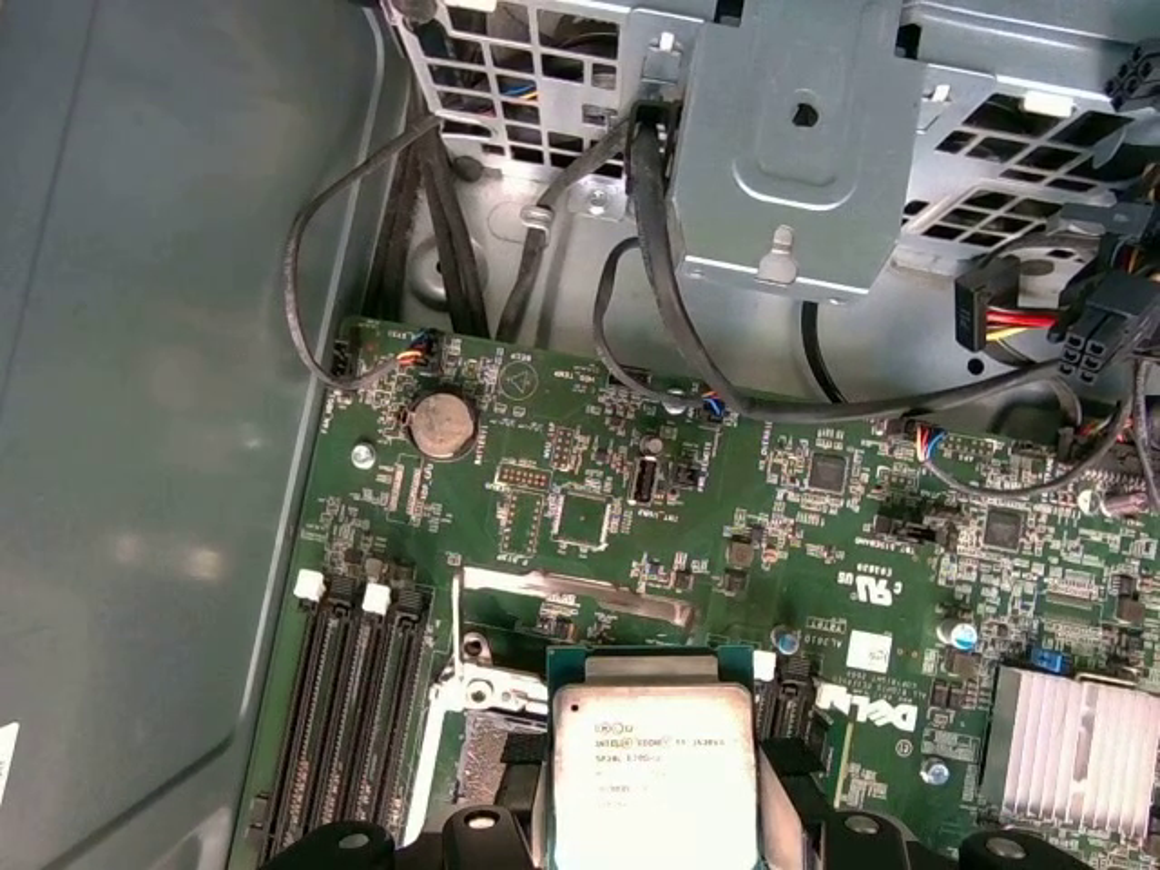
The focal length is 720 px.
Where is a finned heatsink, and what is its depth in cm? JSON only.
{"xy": [1072, 744], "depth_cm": 21.1}
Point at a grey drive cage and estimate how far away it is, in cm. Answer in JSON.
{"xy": [798, 129], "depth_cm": 15.0}
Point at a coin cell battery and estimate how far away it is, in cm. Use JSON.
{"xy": [439, 426], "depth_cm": 22.3}
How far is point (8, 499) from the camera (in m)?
0.112
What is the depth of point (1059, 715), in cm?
21.2
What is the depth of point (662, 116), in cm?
17.4
